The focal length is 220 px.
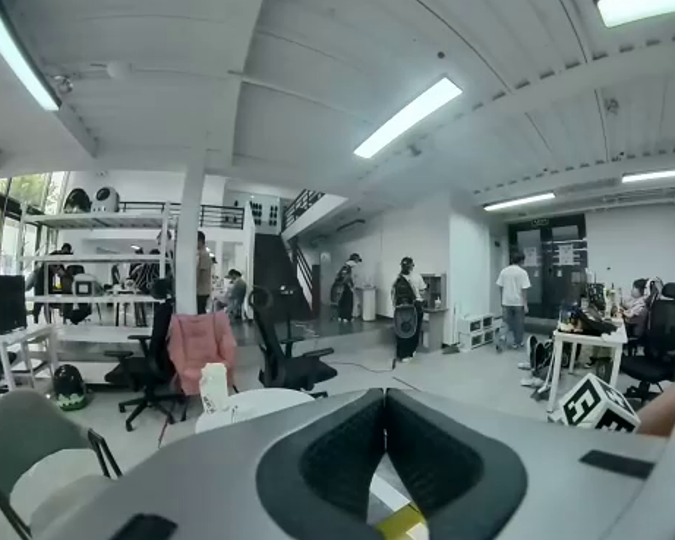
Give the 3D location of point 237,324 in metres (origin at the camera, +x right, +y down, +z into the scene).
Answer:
(-2.182, 1.147, 4.676)

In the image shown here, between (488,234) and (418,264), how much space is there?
5.762 feet

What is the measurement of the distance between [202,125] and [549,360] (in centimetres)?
473.3

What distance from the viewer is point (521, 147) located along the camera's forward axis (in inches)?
77.48

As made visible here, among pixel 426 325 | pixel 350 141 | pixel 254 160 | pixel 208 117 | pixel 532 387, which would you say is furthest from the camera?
pixel 426 325

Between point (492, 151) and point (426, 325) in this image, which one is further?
point (426, 325)

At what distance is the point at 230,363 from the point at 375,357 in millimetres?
2100

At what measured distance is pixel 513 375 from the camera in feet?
6.558

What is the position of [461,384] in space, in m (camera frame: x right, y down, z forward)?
(1.390, 1.333, 2.093)

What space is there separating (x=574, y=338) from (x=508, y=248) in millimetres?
4179

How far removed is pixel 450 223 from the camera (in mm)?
3375

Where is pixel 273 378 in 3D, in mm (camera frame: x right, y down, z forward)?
(-513, 817, 1597)

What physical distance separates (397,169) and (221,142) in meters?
2.236

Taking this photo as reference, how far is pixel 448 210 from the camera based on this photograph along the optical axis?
132.89 inches

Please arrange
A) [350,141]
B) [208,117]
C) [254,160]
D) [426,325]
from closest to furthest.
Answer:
[208,117], [350,141], [254,160], [426,325]

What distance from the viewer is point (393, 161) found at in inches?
110.84

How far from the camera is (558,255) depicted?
336.3cm

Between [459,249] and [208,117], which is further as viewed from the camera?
[459,249]

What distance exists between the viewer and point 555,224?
3.410 m

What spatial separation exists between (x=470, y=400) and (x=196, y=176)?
414.9 centimetres

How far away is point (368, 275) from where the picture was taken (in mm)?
5134

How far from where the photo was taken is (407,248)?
4147 mm

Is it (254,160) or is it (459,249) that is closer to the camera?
(254,160)
